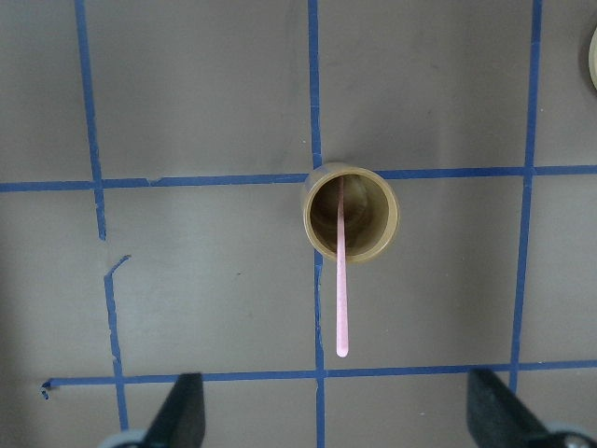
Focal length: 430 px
<question>For this image, determine the depth of pixel (x=24, y=116). (in m)</question>
<answer>The camera is 0.467m from pixel (x=24, y=116).</answer>
<question>Farther one, pixel (x=483, y=396) or pixel (x=257, y=220)?</question>
<answer>Pixel (x=257, y=220), I'd say.</answer>
<question>Find the depth of pixel (x=312, y=143). (in m)</question>
<answer>It's roughly 0.476m from the lens.</answer>
